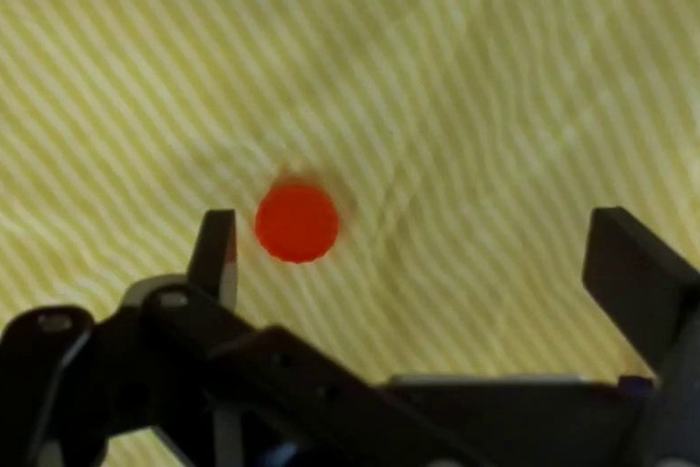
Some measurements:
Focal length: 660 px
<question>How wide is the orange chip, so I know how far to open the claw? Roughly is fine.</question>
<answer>34 millimetres.</answer>
